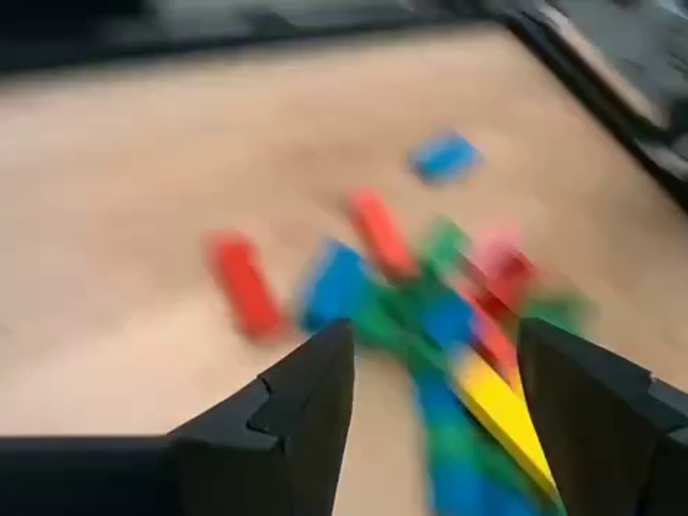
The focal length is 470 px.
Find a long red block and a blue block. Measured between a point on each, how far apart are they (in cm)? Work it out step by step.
Long red block: pixel (238, 277), depth ≈ 31.0 cm
Blue block: pixel (337, 288), depth ≈ 31.8 cm
Difference across the image ≈ 6.6 cm
Depth difference = 31.8 - 31.0 = 0.8 cm
Total distance = √(difference across the image² + depth difference²) = √(6.6² + 0.8²) = 6.6 cm
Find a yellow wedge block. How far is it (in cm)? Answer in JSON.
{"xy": [488, 394], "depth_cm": 31.5}
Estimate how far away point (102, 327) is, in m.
0.28
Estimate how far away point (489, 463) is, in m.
0.31
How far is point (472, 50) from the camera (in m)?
0.61
